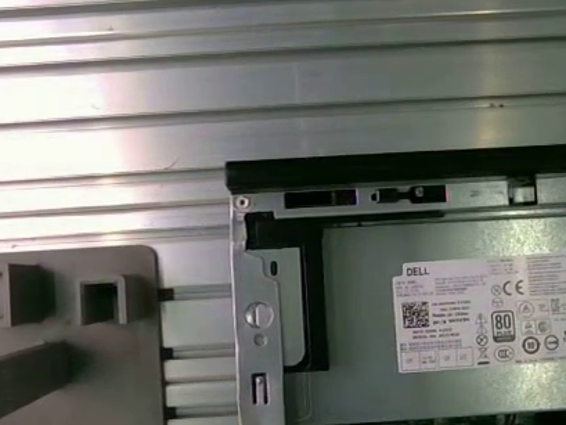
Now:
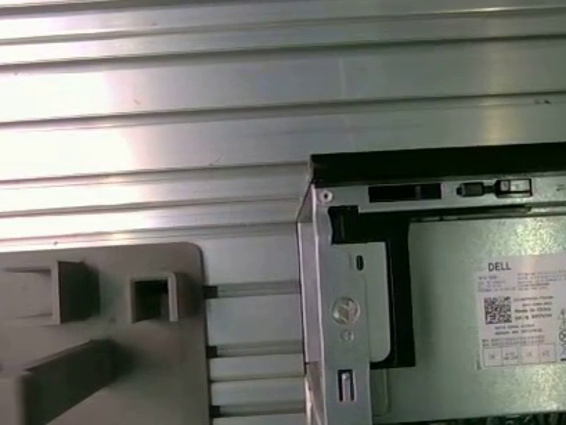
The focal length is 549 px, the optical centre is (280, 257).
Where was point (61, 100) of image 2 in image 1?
[19, 104]
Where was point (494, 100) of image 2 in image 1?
[448, 104]
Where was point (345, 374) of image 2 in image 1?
[259, 377]
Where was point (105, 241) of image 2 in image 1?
[63, 244]
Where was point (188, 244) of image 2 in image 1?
[143, 247]
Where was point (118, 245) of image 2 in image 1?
[75, 248]
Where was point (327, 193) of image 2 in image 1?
[243, 199]
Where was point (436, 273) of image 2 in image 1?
[354, 278]
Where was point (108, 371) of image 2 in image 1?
[63, 373]
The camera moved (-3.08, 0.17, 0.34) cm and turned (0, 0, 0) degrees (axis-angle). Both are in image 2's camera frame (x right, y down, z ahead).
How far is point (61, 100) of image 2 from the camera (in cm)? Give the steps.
Match in image 1: (19, 104)
Lens distortion: small
With the camera's turn undone = (19, 104) rotated by (0, 0, 0) degrees = (19, 104)
Disparity in x = 19 − 61 = -42 px
Pixels from centre = 19 − 280 = -261 px
Depth = (focal length × move right − pixels from centre × move ahead) ÷ disparity = (549 × (-3.08) − (-261) × 0.34) ÷ (-42) = (-1690.92 − (-88.74)) ÷ (-42) = -1602.18 ÷ (-42) = 38.1 cm
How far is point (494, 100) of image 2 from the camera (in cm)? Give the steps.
Match in image 1: (448, 104)
Lens distortion: small
With the camera's turn undone = (448, 104) rotated by (0, 0, 0) degrees = (448, 104)
Disparity in x = 448 − 494 = -46 px
Pixels from centre = 448 − 280 = 168 px
Depth = (focal length × move right − pixels from centre × move ahead) ÷ disparity = (549 × (-3.08) − 168 × 0.34) ÷ (-46) = (-1690.92 − 57.12) ÷ (-46) = -1748.04 ÷ (-46) = 38.0 cm
